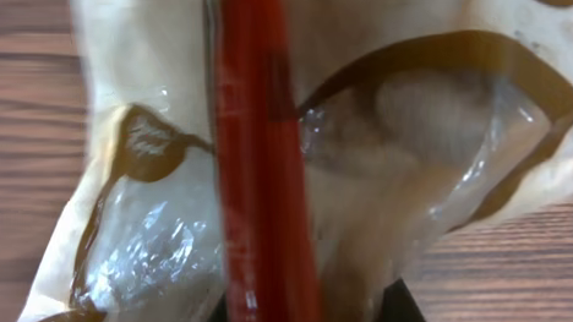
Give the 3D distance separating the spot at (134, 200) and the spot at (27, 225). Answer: Around 4.3 centimeters, point to point.
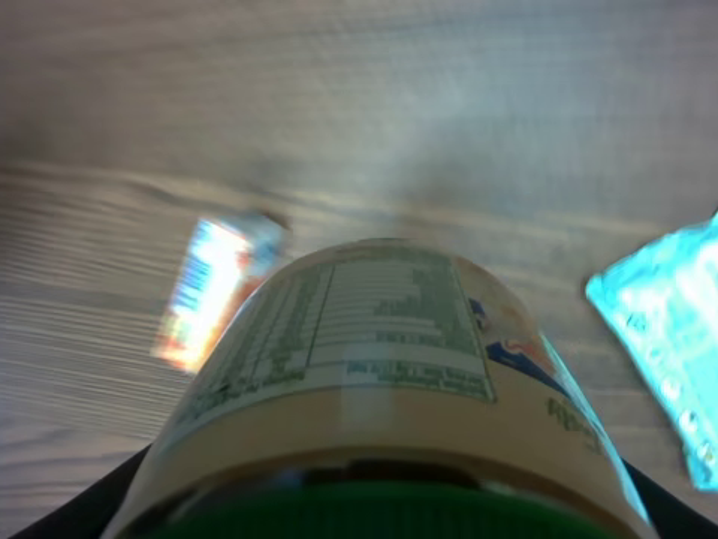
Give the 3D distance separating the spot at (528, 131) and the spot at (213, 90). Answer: Around 16.8 centimeters, point to point.
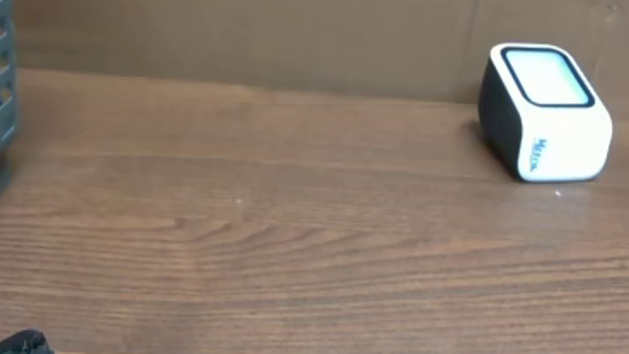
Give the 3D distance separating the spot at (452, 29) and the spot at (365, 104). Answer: Around 12.3 centimeters, point to point.
